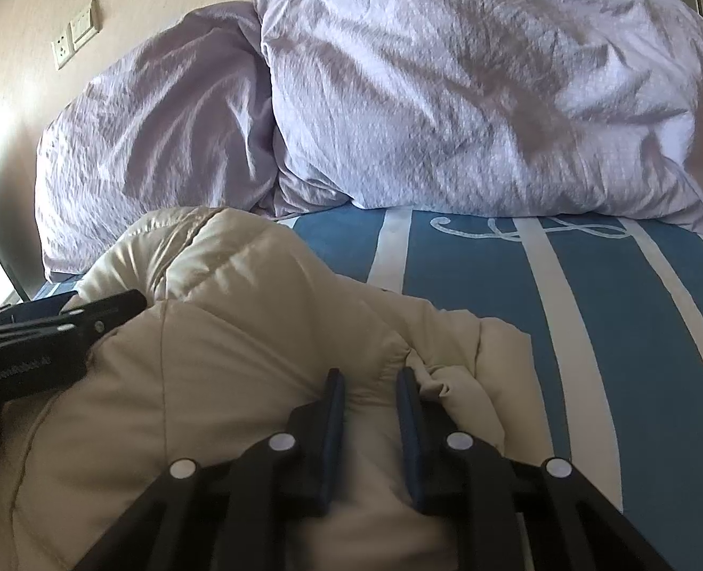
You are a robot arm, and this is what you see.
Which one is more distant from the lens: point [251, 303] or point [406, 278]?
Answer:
Point [406, 278].
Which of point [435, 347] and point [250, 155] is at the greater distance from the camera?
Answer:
Point [250, 155].
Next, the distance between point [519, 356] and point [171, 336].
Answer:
127 mm.
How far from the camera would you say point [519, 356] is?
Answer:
111 mm.
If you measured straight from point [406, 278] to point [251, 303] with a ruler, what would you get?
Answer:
159 mm.
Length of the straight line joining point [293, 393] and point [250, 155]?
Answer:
322 mm.
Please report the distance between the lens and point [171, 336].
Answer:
100 mm.
